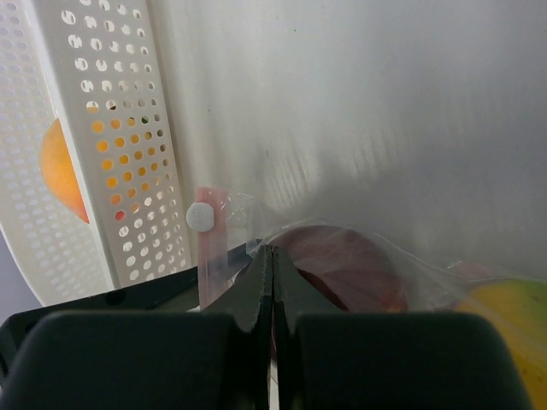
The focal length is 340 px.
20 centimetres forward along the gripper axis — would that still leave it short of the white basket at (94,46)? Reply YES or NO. NO
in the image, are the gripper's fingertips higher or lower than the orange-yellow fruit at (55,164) lower
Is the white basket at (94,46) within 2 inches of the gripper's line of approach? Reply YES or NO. NO
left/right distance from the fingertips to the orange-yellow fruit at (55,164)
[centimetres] left: 14.1
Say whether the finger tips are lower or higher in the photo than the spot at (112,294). higher
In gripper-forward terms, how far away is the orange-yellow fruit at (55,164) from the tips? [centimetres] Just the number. 8.0
